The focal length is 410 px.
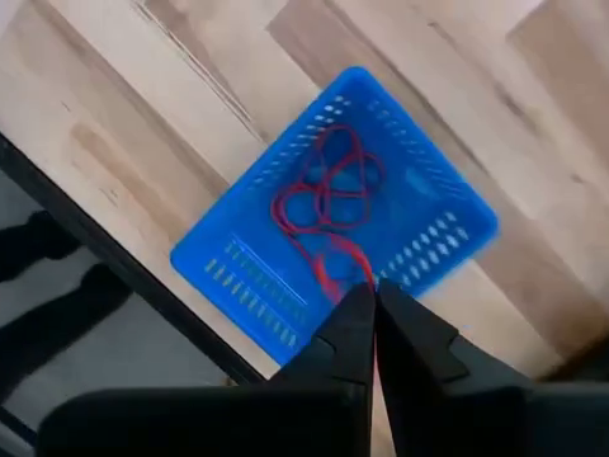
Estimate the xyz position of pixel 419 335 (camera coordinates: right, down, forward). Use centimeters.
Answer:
(2.1, 1.9, 7.3)

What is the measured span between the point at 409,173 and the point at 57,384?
1.495 metres

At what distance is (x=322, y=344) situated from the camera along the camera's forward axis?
7.1cm

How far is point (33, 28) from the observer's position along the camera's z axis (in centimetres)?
27.8

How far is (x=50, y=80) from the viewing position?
0.287 metres

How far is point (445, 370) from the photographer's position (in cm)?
6.0

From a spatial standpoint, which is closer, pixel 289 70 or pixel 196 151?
pixel 289 70

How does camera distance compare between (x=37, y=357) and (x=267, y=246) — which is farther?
(x=37, y=357)

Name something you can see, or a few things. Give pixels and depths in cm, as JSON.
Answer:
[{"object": "blue basket", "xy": [242, 273], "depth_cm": 27.8}]

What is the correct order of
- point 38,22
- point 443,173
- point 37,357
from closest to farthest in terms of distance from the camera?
point 443,173 → point 38,22 → point 37,357

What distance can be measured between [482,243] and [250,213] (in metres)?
0.151

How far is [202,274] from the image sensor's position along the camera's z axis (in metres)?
0.250

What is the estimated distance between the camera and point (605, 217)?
0.252 metres

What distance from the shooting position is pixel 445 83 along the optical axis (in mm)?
244

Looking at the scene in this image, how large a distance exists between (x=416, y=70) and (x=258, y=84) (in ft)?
0.325

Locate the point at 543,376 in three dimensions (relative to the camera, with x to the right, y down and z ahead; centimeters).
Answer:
(17.9, 11.1, 29.3)

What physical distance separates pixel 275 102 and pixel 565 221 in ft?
0.670

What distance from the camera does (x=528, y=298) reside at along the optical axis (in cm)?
27.7
